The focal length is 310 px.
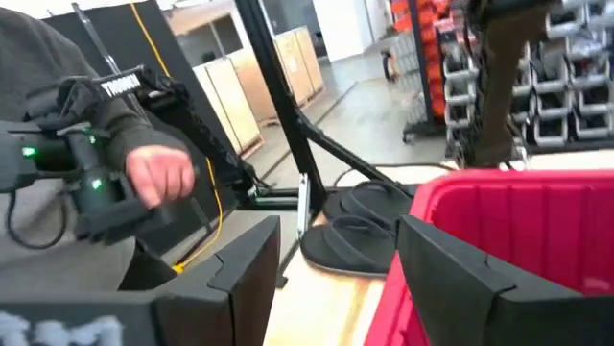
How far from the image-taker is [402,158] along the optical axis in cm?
246.6

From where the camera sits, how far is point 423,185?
0.375 metres

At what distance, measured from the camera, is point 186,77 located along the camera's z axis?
7.906 feet

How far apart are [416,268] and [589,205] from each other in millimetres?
326

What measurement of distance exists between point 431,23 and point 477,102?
1.946 meters

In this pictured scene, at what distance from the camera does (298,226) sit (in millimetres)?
718

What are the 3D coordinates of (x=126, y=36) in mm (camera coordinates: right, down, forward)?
(-1244, -944, 2088)

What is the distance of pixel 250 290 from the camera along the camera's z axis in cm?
6.9

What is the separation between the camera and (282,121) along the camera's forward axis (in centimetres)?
66.7

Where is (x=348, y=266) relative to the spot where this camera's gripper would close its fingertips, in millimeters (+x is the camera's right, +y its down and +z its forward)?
(63, 150, 454)

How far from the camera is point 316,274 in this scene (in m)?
0.601

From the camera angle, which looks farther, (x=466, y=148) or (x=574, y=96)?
(x=574, y=96)

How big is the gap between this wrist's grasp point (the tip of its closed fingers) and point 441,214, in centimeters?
29.7

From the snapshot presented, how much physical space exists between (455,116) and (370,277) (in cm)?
196.9

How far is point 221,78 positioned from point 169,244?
1.861m

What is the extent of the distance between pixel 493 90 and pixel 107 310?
51.6 cm

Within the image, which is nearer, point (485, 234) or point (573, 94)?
point (485, 234)

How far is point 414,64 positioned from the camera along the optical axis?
2.407 m

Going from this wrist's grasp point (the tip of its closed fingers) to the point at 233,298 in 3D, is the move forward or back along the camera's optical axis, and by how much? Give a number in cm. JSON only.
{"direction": "back", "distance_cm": 5.1}

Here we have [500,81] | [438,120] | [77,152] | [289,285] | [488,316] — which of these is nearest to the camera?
[488,316]

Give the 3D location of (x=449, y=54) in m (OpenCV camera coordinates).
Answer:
(0.947, -0.804, 2.056)

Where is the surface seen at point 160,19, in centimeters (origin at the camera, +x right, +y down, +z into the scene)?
(-108.9, -114.0, 225.8)

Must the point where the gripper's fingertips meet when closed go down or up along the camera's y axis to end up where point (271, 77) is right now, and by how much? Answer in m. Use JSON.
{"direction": "up", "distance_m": 0.214}

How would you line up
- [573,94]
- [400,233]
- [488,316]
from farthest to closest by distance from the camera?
1. [573,94]
2. [400,233]
3. [488,316]

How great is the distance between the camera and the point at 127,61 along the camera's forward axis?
6.886 feet

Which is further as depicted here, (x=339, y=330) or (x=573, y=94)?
(x=573, y=94)

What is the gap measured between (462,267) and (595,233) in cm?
35.6
